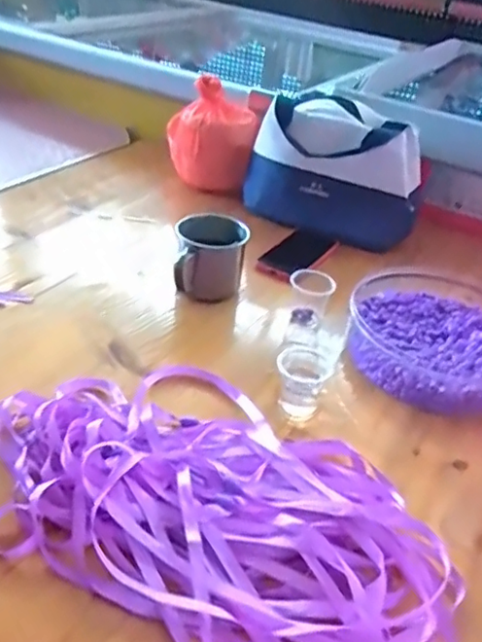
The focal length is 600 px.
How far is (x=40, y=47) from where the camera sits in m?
1.37

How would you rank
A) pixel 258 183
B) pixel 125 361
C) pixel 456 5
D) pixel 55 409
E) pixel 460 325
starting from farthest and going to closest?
pixel 456 5 > pixel 258 183 > pixel 460 325 > pixel 125 361 > pixel 55 409

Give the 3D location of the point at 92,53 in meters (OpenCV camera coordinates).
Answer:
(-0.350, -0.630, 1.403)

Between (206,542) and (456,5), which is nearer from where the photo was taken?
(206,542)

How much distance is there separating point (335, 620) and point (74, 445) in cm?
22.9

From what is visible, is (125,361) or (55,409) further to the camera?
(125,361)

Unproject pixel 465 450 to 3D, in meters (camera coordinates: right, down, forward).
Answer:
(0.207, 0.119, 0.555)

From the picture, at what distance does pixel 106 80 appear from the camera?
1.53 m

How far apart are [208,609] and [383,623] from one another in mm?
111

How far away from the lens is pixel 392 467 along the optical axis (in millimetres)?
531

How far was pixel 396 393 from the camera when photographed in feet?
1.96

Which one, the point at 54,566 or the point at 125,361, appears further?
the point at 125,361

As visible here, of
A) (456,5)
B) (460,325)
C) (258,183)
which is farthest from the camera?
(456,5)

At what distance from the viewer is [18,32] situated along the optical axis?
1.31 m

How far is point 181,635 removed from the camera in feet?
1.27

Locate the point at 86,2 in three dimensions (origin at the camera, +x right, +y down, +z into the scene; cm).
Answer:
(-64.9, -134.1, 249.6)

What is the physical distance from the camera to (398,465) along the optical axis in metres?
0.53

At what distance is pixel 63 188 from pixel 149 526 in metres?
0.66

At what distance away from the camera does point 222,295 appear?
27.84 inches

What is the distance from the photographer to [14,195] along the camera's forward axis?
3.048ft

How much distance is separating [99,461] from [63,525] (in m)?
0.05

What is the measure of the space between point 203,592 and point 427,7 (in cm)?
238.8

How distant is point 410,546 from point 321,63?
2277 mm
